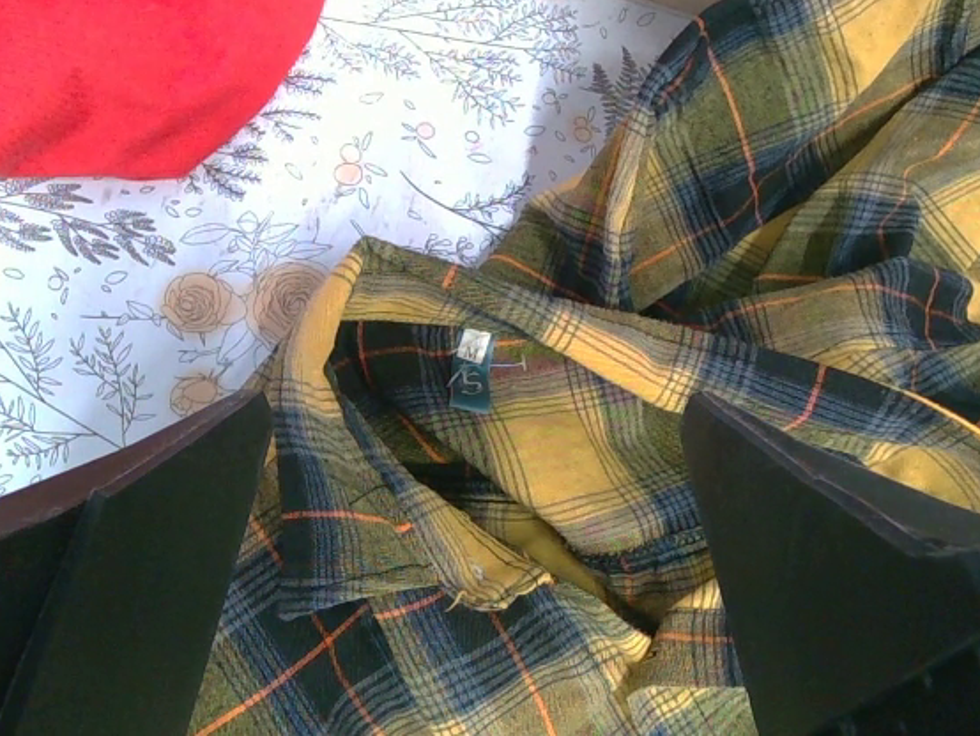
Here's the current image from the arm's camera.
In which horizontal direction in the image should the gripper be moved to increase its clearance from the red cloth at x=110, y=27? Right.
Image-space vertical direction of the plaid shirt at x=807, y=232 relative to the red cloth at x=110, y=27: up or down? Down.
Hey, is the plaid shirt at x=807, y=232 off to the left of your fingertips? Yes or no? No.
